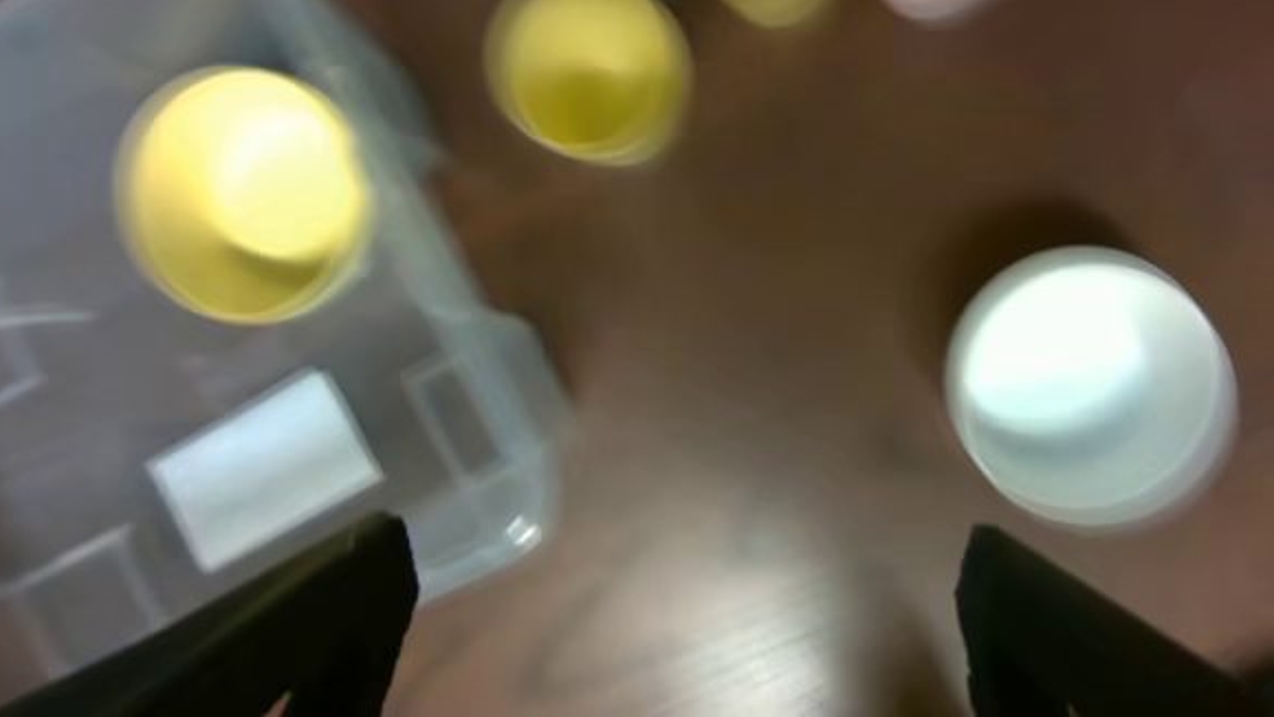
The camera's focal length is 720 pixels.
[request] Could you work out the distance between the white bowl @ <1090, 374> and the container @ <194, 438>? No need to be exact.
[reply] 493 millimeters
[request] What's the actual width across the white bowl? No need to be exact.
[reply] 119 millimeters
